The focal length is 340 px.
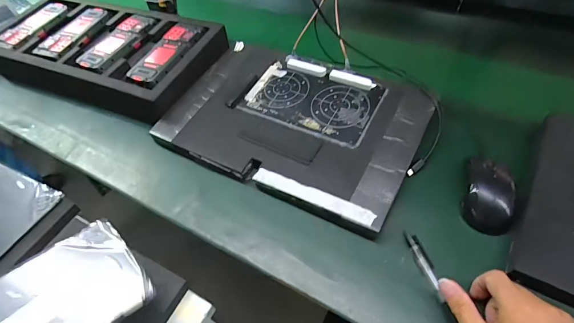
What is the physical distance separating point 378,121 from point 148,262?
40.2 cm

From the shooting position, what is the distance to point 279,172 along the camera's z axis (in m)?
0.475

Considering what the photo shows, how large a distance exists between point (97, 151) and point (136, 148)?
2.58 inches

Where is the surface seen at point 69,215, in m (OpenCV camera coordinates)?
(-0.395, 0.099, 0.609)

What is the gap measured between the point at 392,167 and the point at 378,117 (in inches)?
3.35

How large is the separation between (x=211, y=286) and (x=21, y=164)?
76.6 cm

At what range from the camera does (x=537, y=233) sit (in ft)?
1.379

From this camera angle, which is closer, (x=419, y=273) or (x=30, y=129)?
(x=419, y=273)

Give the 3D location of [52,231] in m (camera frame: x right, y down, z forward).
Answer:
(-0.413, 0.123, 0.592)

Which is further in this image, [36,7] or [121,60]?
[36,7]

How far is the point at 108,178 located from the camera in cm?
52.6

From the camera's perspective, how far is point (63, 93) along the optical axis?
663 mm

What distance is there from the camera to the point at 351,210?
0.429m

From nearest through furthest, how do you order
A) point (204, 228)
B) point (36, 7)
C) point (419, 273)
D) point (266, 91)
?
point (419, 273)
point (204, 228)
point (266, 91)
point (36, 7)

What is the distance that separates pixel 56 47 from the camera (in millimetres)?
635

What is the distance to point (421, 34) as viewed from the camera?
36.79 inches

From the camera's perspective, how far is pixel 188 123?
1.784ft

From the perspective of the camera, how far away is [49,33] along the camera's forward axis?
0.670 metres

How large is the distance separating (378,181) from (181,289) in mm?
333

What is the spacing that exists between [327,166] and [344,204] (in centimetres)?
6.0

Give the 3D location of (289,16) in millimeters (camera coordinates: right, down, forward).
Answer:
(8, -468, 1081)

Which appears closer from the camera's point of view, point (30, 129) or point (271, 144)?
point (271, 144)

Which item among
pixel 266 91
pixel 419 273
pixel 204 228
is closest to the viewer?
pixel 419 273
